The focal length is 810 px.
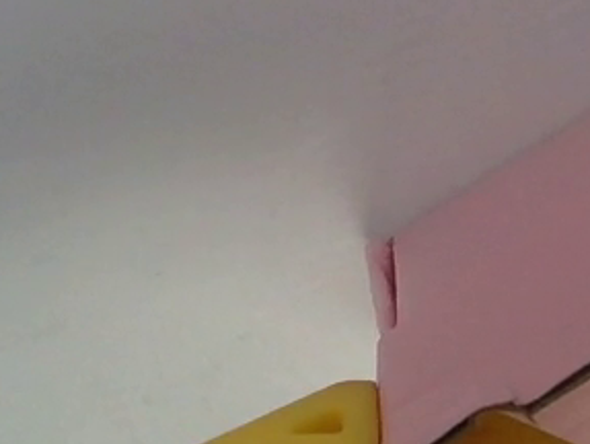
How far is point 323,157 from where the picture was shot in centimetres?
20.5

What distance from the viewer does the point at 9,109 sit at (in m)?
0.21

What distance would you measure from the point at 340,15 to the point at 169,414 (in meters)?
0.11

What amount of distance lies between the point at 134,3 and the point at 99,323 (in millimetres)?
82

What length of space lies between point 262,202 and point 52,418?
0.254ft

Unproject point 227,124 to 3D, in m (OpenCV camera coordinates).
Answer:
(-0.017, -0.025, 0.206)

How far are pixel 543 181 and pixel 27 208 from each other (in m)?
0.13

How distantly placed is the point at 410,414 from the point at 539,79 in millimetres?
136

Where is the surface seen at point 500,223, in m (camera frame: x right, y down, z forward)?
(0.045, 0.000, 0.175)

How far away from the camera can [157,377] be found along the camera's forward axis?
0.22 m

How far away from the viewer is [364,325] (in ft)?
0.69

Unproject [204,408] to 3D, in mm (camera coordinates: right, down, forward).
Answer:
(-22, 47, 217)

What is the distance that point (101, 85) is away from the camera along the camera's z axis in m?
0.21

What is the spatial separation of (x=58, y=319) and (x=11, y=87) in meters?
0.06

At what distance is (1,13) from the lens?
0.676ft

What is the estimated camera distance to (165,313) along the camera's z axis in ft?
0.70

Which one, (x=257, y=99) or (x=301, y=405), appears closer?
(x=301, y=405)

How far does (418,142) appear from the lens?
20.3 cm

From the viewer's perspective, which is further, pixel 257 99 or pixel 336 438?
pixel 257 99

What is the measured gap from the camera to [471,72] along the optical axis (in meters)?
0.20

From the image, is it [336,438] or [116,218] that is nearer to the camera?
[336,438]
